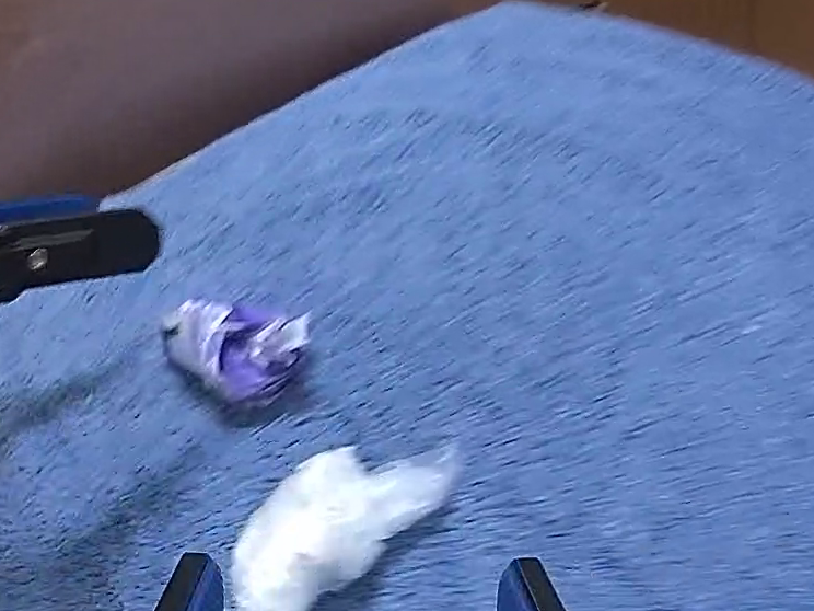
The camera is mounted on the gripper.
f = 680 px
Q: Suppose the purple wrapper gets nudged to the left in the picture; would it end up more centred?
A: no
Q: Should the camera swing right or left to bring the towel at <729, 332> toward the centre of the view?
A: right
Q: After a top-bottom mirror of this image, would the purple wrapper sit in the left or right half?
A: left
